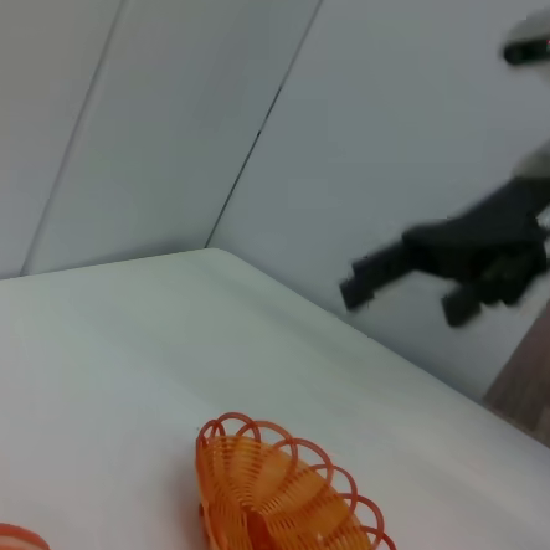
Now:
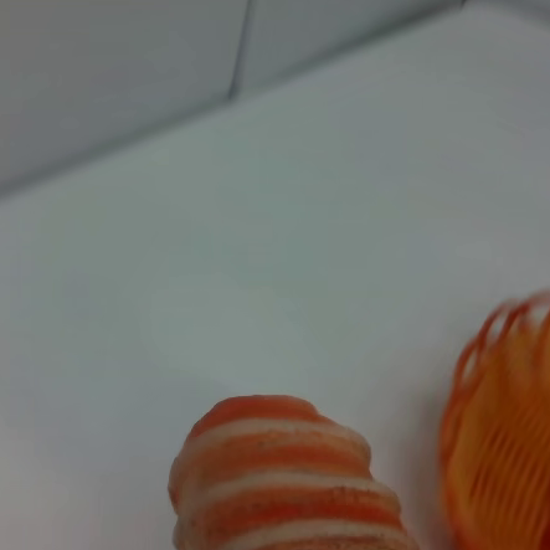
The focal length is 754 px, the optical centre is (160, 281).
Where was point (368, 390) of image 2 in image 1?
[95, 485]
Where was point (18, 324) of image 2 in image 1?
out of view
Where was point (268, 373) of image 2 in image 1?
[23, 464]
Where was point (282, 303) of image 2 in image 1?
[42, 418]
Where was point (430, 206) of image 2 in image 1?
[161, 370]
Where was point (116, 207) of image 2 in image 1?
out of view
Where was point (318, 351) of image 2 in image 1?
[63, 455]
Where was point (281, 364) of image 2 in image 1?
[34, 459]
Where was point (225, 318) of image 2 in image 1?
out of view
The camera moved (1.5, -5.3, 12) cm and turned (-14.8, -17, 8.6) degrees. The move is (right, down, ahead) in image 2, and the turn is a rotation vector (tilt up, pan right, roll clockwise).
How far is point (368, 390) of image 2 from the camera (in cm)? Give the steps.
In image 1: (95, 485)
Lens distortion: small
With the camera's turn undone = (95, 485) rotated by (14.8, 17, -8.6) degrees = (337, 277)
Parallax in y = 277 - 390 = -113 px
Pixels from centre = 277 - 281 = -4 px
Depth = (focal length × move down - pixels from centre × move ahead) / parallax = (754 × (-5.3) - (-4) × 12) / (-113) = (-3996.2 - (-48)) / (-113) = -3948.2 / (-113) = 34.9 cm
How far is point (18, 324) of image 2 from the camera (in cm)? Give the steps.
In image 1: out of view, so can't triangulate
Depth by eye ≈ 35.6 cm
